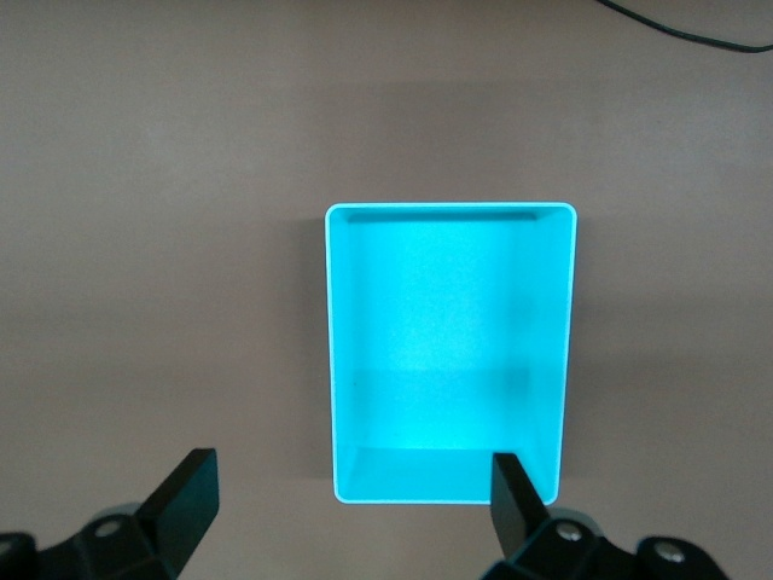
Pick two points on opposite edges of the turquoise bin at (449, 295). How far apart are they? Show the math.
Physical size ~ 24.5 cm
Opposite edges: (330, 353), (567, 353)
Apparent size = 567 - 330 = 237 px
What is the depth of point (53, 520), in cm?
63.5
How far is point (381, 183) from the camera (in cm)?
54.2
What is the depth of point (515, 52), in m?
0.514
